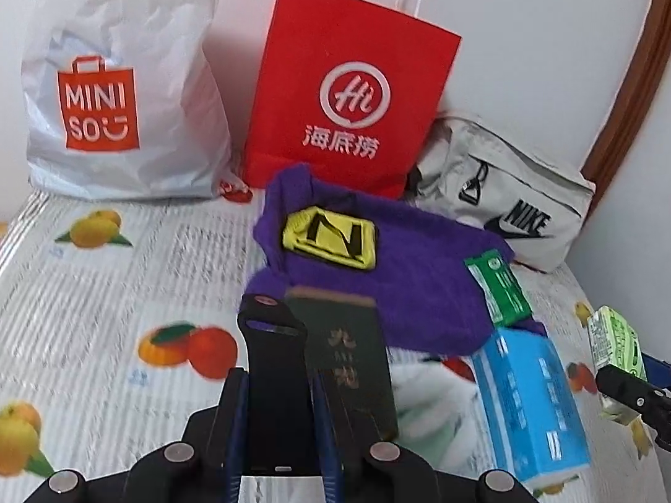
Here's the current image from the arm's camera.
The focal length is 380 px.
Which direction, right or left, gets the purple towel at (421, 284) over to the white Miniso bag at (122, 97)?
Answer: left
quick depth q: does the grey Nike bag at (479, 178) need to go farther from the cam or closer to the cam to get to the white Miniso bag at (122, 97)?
Answer: closer
Compared to the white Miniso bag at (122, 97), does the yellow pouch lie to the left or the right in this wrist-camera image?
Answer: right
Which way, left or right, should the white Miniso bag at (122, 97) be dragged across the image to reach the grey Nike bag at (479, 178)?
Answer: right
What horizontal direction, left or right, takes the red paper bag at (352, 78) to the grey Nike bag at (479, 178) in this picture?
Answer: right
To get to the yellow pouch, does the red paper bag at (352, 78) need to travel up or down in the frame?
Answer: down
For reaching the purple towel at (421, 284), does the red paper bag at (352, 78) go up or down in the picture?
Answer: down
